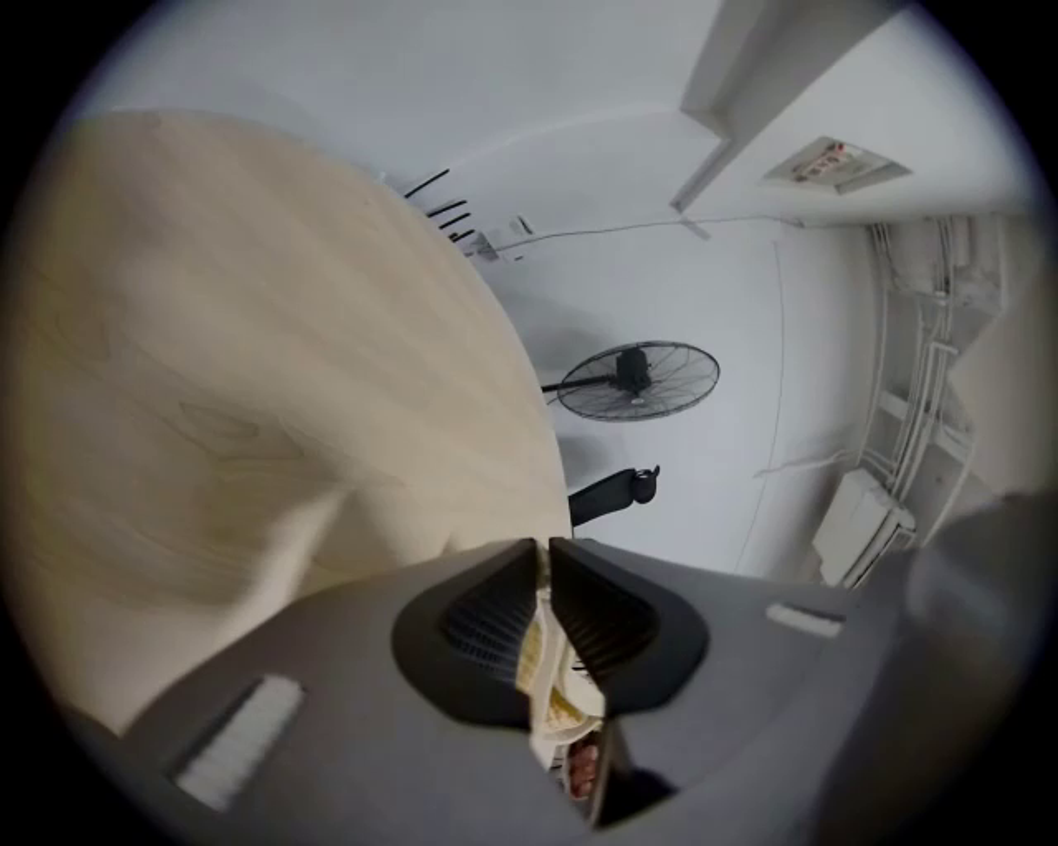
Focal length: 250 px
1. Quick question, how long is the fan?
77.0 cm
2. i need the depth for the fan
111.5 cm
